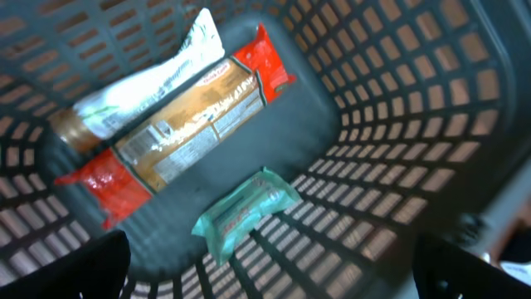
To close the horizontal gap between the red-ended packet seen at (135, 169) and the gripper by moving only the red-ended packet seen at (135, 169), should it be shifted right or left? right
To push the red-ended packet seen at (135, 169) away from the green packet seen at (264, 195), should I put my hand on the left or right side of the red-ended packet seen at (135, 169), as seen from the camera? right
